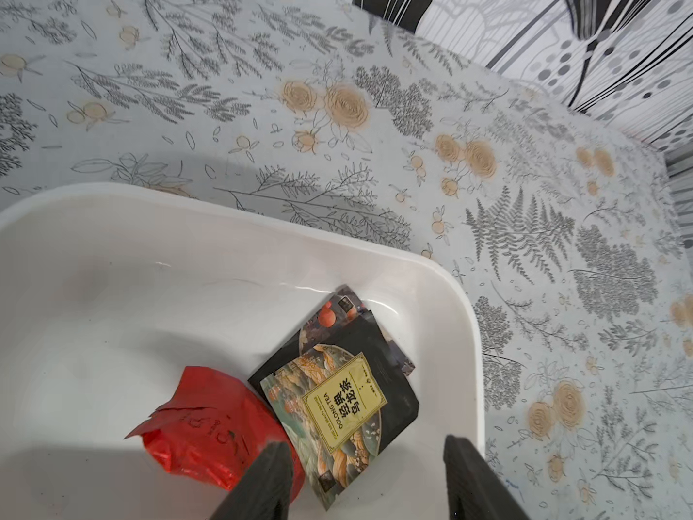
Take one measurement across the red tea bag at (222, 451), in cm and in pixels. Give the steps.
Physical span ≈ 4.7 cm
Edge pixels: (199, 480), (263, 403)
Span in the image = √((263 - 199)² + (480 - 403)²) = 100 px
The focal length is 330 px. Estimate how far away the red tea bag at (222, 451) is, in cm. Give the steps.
Depth = focal length × physical span / span in the image = 330 × 4.7 / 100 = 15.5 cm
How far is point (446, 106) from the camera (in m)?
0.334
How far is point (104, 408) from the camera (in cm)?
17.5
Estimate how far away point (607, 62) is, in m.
0.378
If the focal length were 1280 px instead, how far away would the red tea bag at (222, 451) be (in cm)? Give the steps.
Depth = focal length × physical span / span in the image = 1280 × 4.7 / 100 = 60.2 cm
